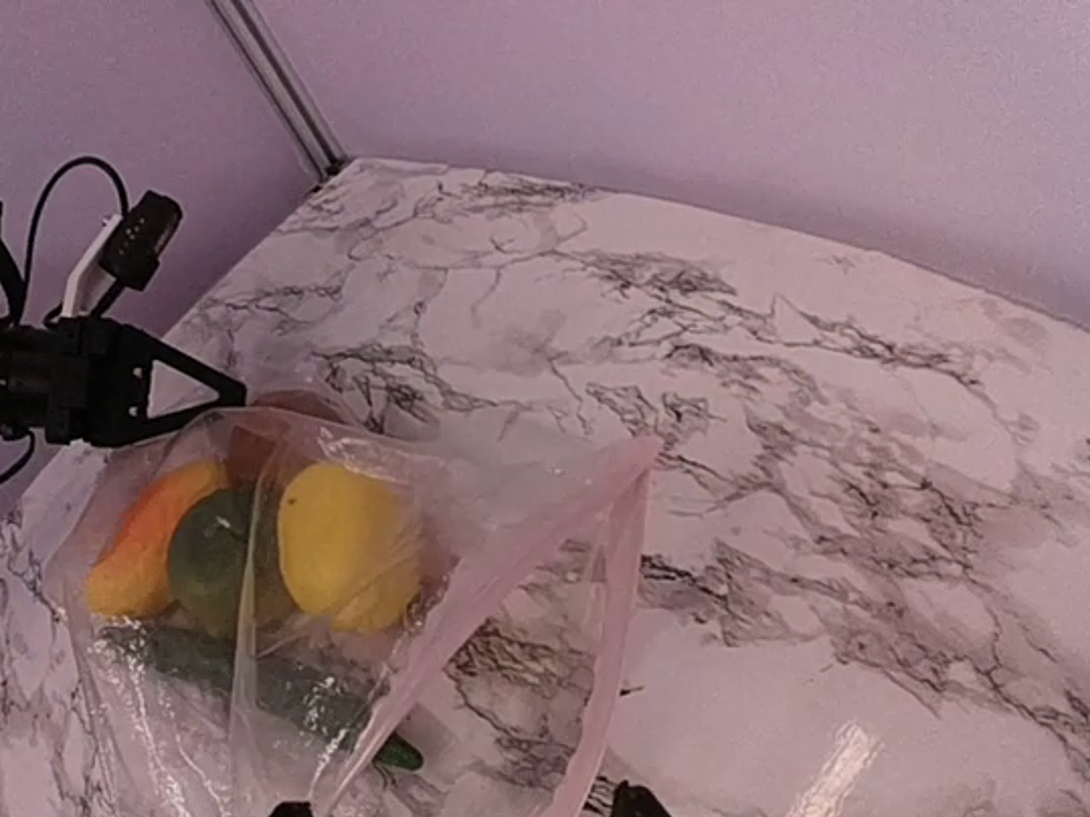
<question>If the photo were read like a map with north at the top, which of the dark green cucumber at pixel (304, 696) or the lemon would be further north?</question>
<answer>The lemon</answer>
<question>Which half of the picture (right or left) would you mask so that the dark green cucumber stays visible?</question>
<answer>Right</answer>
